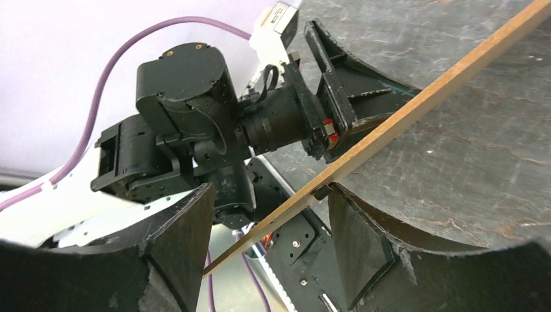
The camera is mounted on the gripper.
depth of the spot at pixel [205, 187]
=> Roughly 13.4 centimetres from the viewpoint.
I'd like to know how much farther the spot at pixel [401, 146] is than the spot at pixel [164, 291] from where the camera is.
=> 27.1 centimetres, approximately.
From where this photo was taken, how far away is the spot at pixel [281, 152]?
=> The camera is 49.4 centimetres from the spot at pixel [281, 152].
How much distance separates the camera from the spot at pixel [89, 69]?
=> Estimated at 49.3 centimetres.
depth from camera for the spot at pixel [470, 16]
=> Looks like 33.0 centimetres.
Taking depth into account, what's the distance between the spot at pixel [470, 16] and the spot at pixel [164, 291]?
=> Around 41.7 centimetres, point to point.
